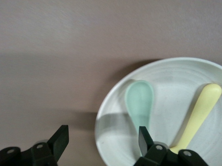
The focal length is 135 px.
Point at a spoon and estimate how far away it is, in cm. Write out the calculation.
Location: (139, 104)
Endpoints: (126, 106), (151, 106)
Span in the image = 151 - 126 = 25 px
Physical span ≈ 3.5 cm
Distance from the camera = focal length · physical span / span in the image = 135 · 3.5 / 25 = 18.9 cm
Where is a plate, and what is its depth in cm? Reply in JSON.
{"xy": [173, 79], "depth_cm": 17.9}
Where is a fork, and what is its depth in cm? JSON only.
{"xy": [201, 114], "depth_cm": 18.6}
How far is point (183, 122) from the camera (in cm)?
19.8
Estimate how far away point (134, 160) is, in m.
0.21
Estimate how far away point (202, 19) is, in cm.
16.1
